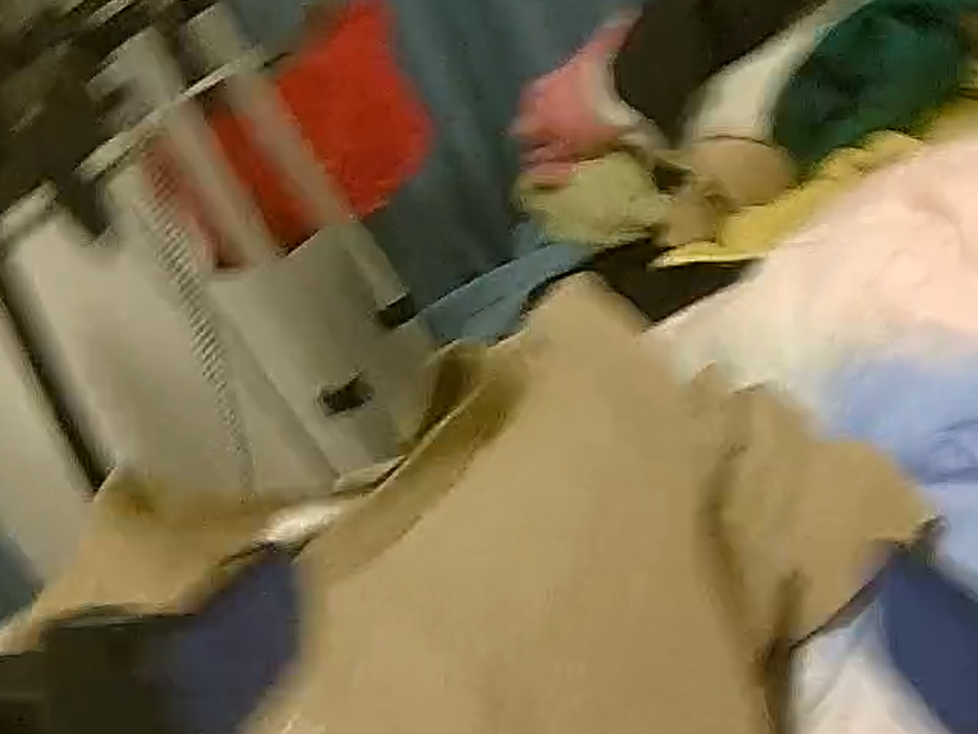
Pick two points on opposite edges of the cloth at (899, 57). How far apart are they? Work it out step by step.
Real span ≈ 11.9 cm
Endpoints: (856, 8), (942, 105)
Span in the image = √((942 - 856)² + (105 - 8)²) = 130 px
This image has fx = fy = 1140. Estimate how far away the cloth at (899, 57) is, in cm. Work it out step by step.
Distance from the camera = focal length · real span / span in the image = 1140 · 11.9 / 130 = 104.4 cm
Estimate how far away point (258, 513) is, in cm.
54.3
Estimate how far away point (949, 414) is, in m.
0.35
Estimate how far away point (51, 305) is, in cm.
161.1
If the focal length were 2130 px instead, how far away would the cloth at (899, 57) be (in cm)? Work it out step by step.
Distance from the camera = focal length · real span / span in the image = 2130 · 11.9 / 130 = 195.0 cm
